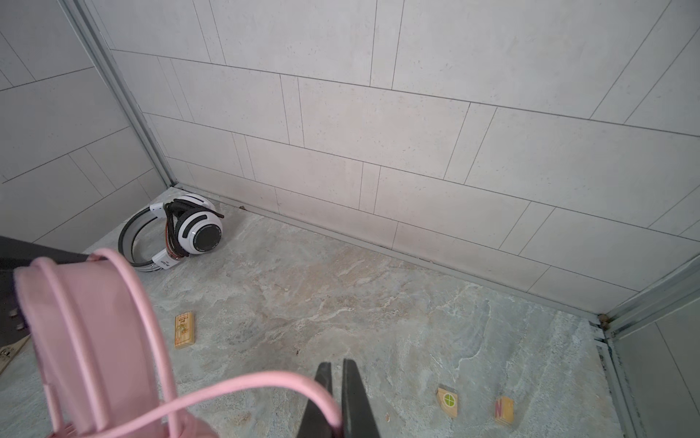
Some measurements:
Query: what depth is the point at x=512, y=25 at
Tell me briefly.
Result: 30.5 cm, roughly.
Query: The point at x=72, y=114 and the point at x=352, y=377: distance? Answer in a sentence.
Result: They're about 84.4 cm apart.
Query: am i right that the point at x=480, y=223 is further from camera than the point at x=124, y=102
Answer yes or no.
Result: no
